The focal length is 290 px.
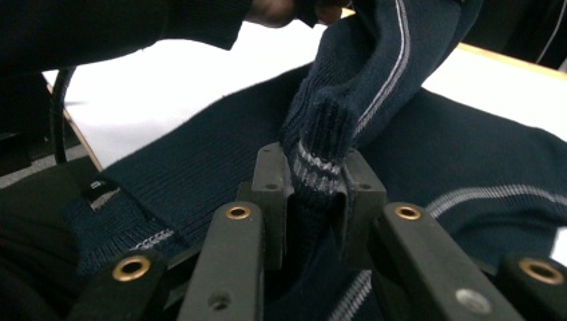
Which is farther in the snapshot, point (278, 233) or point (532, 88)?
point (532, 88)

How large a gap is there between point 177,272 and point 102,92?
1.035ft

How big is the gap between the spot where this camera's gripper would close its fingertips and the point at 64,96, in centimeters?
29.9

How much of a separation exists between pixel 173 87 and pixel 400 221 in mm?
314

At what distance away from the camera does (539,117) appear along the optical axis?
0.992 ft

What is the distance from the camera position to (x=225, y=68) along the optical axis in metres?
0.361

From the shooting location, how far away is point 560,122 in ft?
0.972

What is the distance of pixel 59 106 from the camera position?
0.284 m

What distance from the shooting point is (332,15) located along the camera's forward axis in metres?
0.220

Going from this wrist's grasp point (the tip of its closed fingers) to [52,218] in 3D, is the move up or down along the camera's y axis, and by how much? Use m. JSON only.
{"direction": "down", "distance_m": 0.042}

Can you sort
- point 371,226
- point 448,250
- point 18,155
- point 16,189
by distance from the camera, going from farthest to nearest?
point 18,155 > point 16,189 > point 371,226 > point 448,250

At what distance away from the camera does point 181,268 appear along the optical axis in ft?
0.224

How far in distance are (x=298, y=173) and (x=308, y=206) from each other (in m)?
0.011

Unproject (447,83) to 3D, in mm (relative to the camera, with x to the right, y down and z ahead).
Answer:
(201, -94, 351)

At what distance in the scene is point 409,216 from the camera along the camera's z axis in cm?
7.6

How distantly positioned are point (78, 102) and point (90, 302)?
31.7 cm

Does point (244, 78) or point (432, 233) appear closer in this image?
point (432, 233)

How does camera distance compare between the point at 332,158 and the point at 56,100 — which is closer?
the point at 332,158

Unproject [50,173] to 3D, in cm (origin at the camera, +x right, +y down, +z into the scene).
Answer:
(-23.8, 1.2, 29.5)

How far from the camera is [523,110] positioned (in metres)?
0.312

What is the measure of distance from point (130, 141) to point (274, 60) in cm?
21.1

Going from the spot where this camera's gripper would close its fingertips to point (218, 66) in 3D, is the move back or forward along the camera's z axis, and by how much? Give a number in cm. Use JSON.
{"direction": "forward", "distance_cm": 25.5}

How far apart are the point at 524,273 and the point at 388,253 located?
26mm

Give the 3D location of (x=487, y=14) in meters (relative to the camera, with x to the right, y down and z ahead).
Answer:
(1.043, -0.748, 1.463)

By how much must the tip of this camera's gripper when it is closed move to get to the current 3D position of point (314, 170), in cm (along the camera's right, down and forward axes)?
(0.1, -0.5, -2.0)

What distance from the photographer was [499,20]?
1398 millimetres

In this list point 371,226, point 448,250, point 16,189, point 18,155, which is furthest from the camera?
point 18,155
